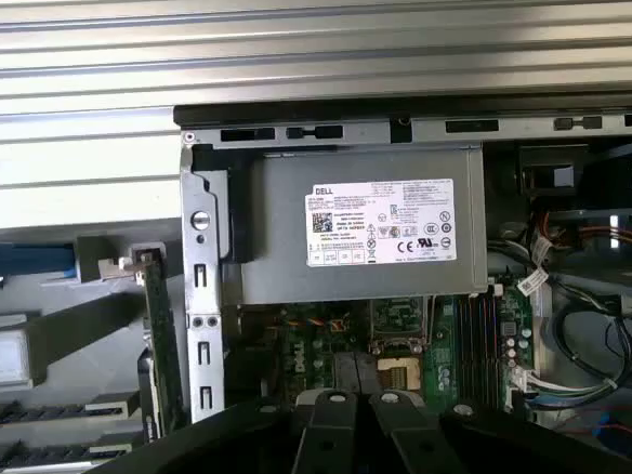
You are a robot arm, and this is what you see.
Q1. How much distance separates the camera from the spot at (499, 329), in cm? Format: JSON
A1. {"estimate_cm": 36.1}

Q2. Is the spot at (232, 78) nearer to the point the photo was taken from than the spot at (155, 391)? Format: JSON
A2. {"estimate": false}

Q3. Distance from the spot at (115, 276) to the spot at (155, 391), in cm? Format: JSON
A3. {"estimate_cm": 9.6}

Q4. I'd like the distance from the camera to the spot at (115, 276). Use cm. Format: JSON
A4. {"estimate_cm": 25.9}

